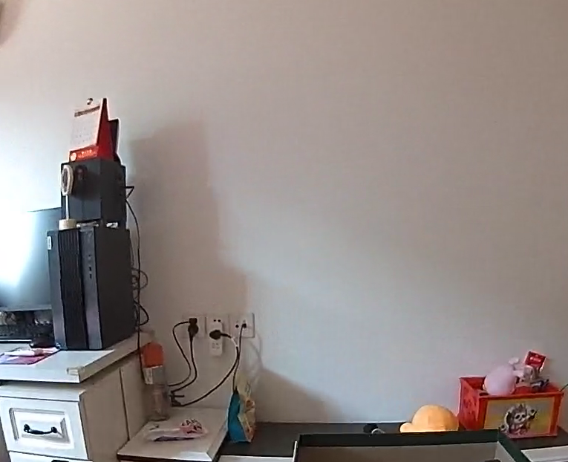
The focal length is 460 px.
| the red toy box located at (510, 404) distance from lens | 126.1 cm |
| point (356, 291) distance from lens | 152.7 cm |
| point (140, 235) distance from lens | 159.4 cm |
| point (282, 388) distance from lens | 151.8 cm |
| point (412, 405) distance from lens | 148.1 cm |
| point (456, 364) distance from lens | 148.4 cm |
